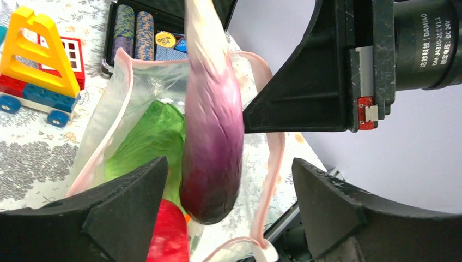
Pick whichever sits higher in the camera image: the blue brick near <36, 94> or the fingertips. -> The blue brick near <36, 94>
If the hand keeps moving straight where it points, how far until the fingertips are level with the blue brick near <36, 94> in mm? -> About 183 mm
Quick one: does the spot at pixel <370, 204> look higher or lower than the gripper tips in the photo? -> Lower
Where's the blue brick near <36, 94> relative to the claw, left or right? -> Left
